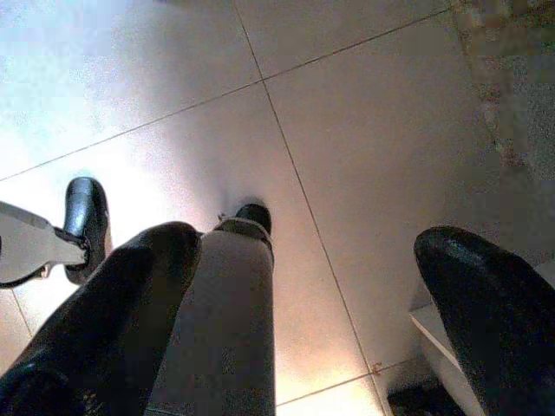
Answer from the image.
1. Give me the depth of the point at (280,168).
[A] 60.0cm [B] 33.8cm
[A]
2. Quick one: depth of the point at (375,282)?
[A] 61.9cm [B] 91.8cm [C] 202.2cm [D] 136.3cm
[A]
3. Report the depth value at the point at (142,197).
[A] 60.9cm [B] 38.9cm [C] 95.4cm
[A]
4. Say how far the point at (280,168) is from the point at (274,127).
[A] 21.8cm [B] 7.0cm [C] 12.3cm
[B]
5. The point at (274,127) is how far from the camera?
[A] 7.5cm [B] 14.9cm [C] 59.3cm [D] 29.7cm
[C]
